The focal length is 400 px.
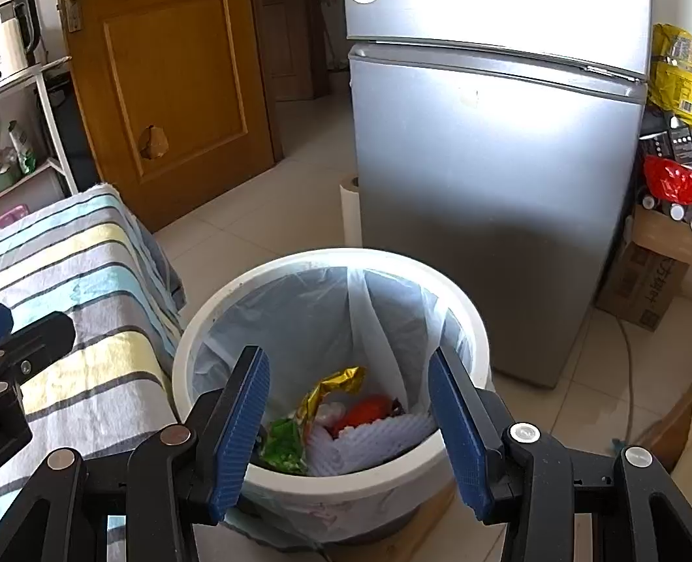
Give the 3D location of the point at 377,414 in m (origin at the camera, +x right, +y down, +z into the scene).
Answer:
(0.034, 0.143, 0.414)

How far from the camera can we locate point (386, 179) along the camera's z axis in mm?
707

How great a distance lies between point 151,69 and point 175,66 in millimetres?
100

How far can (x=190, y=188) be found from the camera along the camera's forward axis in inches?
56.98

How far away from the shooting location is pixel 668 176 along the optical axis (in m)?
0.602

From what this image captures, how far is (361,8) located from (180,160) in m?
1.059

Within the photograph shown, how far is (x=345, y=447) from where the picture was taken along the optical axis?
320 millimetres

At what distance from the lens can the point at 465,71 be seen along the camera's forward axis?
49.0cm

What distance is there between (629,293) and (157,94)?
1.568 meters

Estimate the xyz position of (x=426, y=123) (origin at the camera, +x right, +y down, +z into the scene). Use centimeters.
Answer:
(12.6, -24.4, 58.4)

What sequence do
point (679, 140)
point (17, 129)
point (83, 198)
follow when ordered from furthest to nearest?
point (17, 129)
point (679, 140)
point (83, 198)

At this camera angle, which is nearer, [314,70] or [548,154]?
[548,154]

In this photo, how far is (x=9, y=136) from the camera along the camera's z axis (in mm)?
946

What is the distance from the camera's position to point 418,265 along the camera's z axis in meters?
0.360

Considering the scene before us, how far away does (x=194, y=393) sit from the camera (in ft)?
0.933

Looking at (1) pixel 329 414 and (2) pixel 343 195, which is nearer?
(1) pixel 329 414

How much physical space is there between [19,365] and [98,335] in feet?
0.568

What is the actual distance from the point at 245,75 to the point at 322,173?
1.748ft

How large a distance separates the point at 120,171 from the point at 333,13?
2429mm

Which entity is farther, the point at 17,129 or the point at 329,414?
the point at 17,129

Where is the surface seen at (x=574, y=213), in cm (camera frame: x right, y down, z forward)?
(32.7, -9.3, 50.4)

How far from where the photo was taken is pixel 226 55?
133.4cm

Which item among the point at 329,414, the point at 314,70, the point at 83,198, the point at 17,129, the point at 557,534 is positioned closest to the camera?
the point at 557,534
